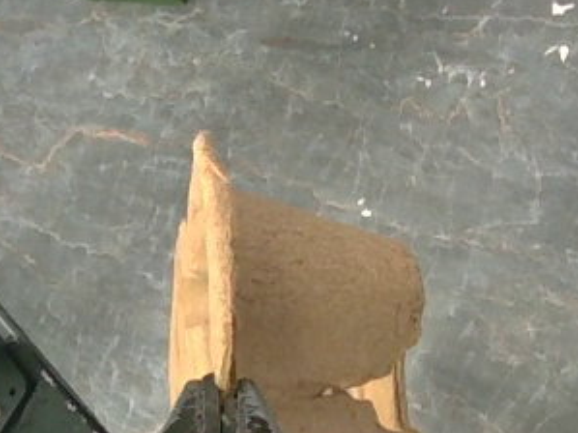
Input: Seen from the camera, which is farther off, the spot at pixel (188, 149) or the spot at pixel (482, 198)?
[A] the spot at pixel (188, 149)
[B] the spot at pixel (482, 198)
Output: A
Input: Is the spot at pixel (323, 213) set back farther from the camera than the spot at pixel (2, 29)?
[A] No
[B] Yes
Output: A
Input: Looking at this photo, what's the depth of the spot at pixel (557, 252)?
[A] 139.7 cm
[B] 41.3 cm
[C] 76.0 cm
[D] 257.0 cm
Output: B
Input: Distance of the spot at pixel (323, 213) relative to the spot at pixel (2, 29)?
[A] 62.4 cm
[B] 37.9 cm
Output: B
Input: Which sits in front relative to the camera, the spot at pixel (18, 333) or the spot at pixel (449, 202)?
[A] the spot at pixel (449, 202)
[B] the spot at pixel (18, 333)
Output: A
Input: how far away is the spot at pixel (557, 252) from the spot at pixel (188, 149)
[A] 25.3 cm
[B] 46.9 cm
[C] 13.6 cm
[D] 87.0 cm
Output: A
